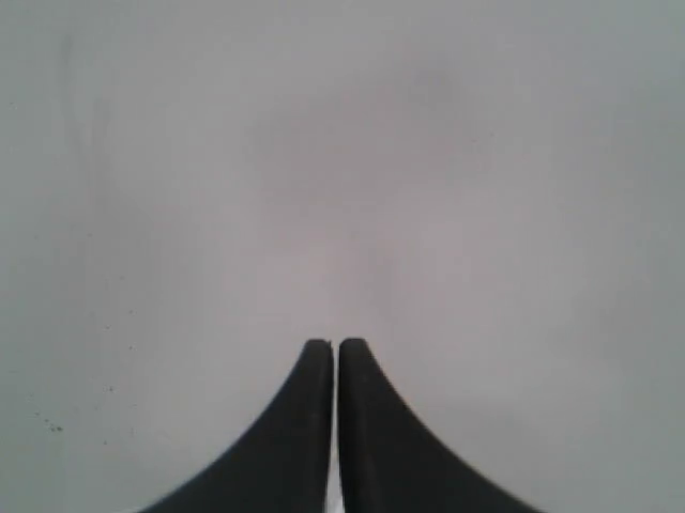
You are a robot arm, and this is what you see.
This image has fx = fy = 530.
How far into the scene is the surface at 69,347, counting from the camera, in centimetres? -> 73.2 centimetres.
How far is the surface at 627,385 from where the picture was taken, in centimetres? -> The depth is 62.3 centimetres.
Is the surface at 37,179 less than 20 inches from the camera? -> Nope.
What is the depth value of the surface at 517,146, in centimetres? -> Somewhere near 66.8 centimetres.
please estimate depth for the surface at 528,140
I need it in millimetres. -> Close to 667 millimetres.
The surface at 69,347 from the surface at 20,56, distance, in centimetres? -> Roughly 43.4 centimetres in a straight line.
